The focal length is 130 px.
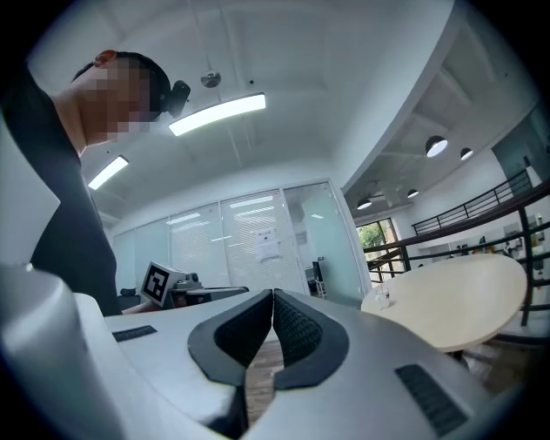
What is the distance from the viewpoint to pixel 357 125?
54.84 inches

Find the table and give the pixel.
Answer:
[457,302]

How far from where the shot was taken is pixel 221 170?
2308 millimetres

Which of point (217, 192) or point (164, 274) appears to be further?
point (217, 192)

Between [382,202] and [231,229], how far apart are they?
5.322 meters

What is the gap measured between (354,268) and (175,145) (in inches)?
152.29

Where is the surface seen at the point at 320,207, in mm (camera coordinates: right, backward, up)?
(840, -2341, 225)

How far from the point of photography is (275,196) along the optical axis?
2.140 m

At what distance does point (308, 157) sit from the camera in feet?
7.690

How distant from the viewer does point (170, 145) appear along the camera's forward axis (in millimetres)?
1918

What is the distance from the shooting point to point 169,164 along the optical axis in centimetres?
227.0

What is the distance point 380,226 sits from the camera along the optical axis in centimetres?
529.6

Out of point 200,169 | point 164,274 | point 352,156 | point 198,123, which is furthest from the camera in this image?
point 200,169

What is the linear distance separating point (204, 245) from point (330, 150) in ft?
9.162

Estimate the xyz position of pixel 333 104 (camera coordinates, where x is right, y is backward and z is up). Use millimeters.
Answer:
(949, -1622, 1879)

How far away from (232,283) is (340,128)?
9.591 ft

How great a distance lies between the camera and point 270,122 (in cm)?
209.7

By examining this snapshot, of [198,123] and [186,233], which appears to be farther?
[186,233]

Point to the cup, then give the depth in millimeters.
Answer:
[382, 297], 524 millimeters
